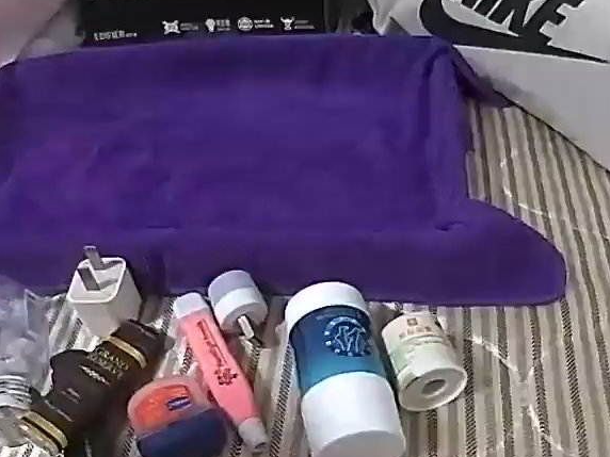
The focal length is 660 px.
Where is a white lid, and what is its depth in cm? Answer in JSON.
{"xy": [324, 294], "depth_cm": 27.0}
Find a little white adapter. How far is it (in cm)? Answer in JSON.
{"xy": [105, 299], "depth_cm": 28.3}
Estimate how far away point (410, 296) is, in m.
0.304
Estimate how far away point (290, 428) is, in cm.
26.7
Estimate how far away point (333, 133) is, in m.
0.396
